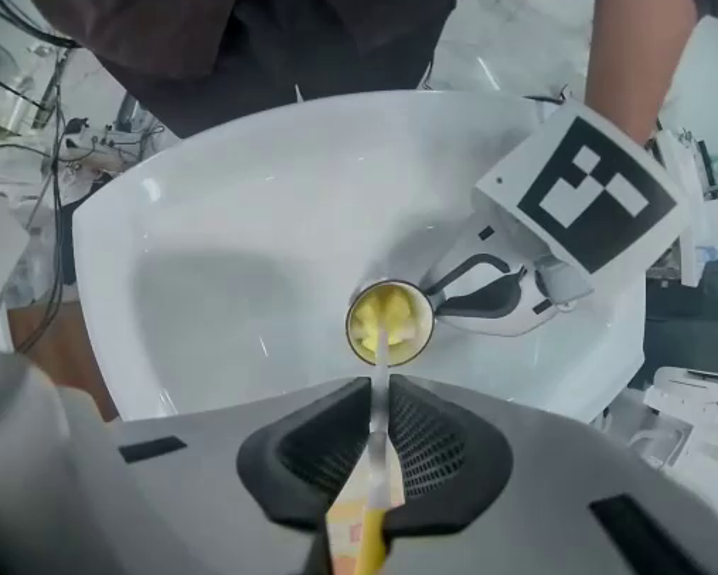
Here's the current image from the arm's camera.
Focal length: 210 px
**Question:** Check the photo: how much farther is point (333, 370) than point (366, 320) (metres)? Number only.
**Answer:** 0.058

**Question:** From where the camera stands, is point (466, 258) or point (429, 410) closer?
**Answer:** point (429, 410)

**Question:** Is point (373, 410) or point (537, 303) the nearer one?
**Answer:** point (373, 410)

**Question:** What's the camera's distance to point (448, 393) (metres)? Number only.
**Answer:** 0.082

